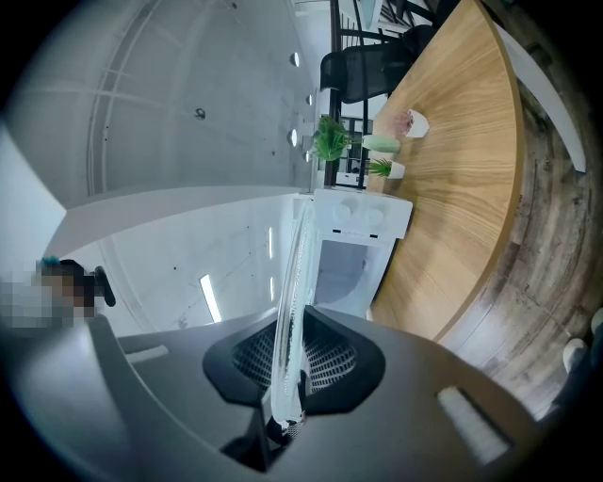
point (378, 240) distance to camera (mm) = 366
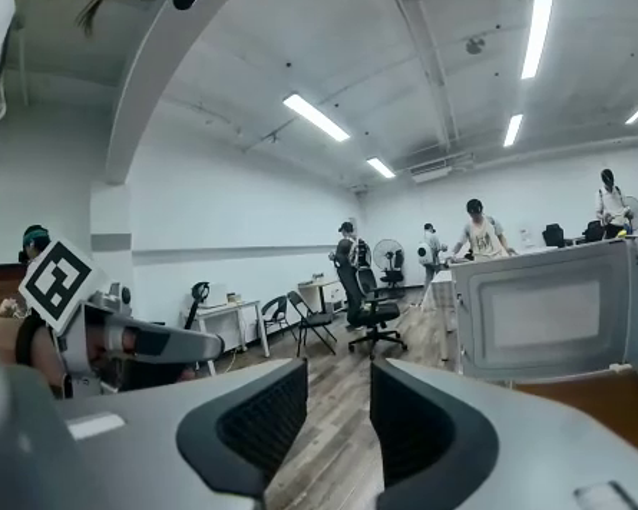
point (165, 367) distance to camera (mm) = 152
